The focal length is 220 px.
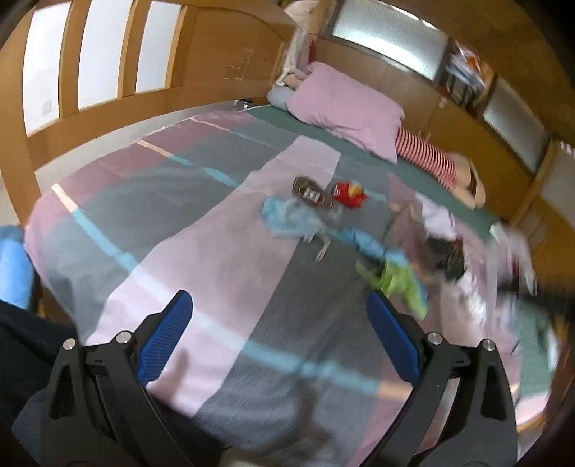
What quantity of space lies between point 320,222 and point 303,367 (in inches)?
7.21

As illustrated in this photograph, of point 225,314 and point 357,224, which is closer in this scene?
point 225,314

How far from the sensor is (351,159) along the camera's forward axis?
60.1 cm

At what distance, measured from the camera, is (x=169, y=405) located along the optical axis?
0.114 meters

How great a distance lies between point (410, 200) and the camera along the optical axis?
518 millimetres

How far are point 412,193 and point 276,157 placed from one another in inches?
16.92

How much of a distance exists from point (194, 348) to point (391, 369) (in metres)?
0.200

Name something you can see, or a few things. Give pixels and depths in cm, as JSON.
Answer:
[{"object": "bed", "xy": [215, 287], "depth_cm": 20.5}]

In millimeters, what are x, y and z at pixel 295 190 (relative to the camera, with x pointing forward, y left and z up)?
(373, -28, 70)

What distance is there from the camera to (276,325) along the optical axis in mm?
195

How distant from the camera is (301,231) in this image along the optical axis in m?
0.284

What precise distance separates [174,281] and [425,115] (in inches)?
59.41

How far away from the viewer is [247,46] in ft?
1.828

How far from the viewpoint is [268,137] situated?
540mm

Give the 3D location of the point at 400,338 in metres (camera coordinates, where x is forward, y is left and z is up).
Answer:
(0.071, -0.049, -0.043)

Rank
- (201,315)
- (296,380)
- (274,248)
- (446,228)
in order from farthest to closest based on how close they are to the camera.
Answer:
(446,228)
(274,248)
(201,315)
(296,380)

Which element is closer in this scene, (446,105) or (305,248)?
(305,248)

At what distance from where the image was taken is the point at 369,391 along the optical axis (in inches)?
6.25
